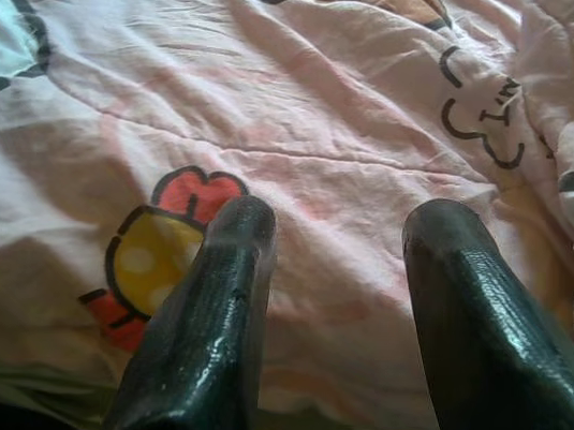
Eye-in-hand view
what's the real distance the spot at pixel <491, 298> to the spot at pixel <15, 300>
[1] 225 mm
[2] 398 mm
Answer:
[1] 225 mm
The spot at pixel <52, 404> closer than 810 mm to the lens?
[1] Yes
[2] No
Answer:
[1] Yes
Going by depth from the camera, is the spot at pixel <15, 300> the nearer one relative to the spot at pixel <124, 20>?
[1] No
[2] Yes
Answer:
[2] Yes
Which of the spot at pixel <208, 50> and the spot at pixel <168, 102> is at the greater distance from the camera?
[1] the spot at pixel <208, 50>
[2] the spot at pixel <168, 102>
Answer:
[1] the spot at pixel <208, 50>
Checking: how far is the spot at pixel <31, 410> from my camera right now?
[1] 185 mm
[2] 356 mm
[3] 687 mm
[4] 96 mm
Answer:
[2] 356 mm
